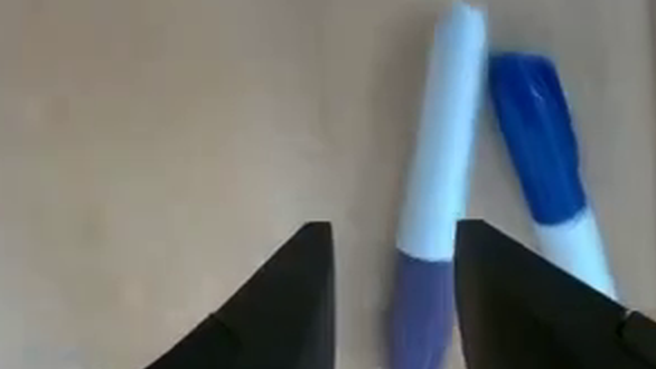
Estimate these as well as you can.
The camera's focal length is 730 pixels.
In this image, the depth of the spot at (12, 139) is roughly 13.8 cm.
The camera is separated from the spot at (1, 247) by 14.6 cm.
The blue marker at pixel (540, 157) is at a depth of 14.4 cm.
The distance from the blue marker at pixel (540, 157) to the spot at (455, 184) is 1.8 cm.
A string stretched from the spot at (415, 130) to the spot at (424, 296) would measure 3.5 cm.
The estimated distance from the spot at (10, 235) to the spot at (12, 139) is 2.0 cm.
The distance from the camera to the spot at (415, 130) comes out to 14.6 cm.
